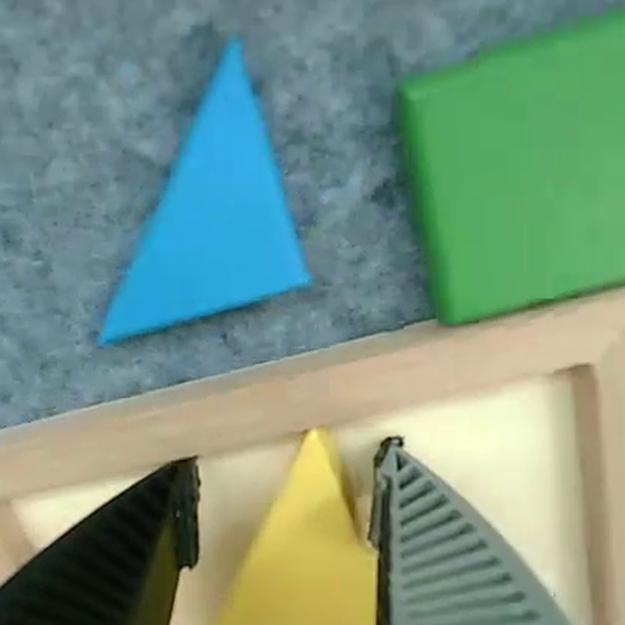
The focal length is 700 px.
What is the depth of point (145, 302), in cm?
10.5
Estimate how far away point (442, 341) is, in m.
0.107
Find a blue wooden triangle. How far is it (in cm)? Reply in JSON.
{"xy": [221, 249], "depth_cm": 10.1}
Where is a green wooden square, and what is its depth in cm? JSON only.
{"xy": [546, 140], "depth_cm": 9.2}
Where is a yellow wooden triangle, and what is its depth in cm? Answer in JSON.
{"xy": [303, 586], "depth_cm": 12.0}
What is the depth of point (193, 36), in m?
0.097
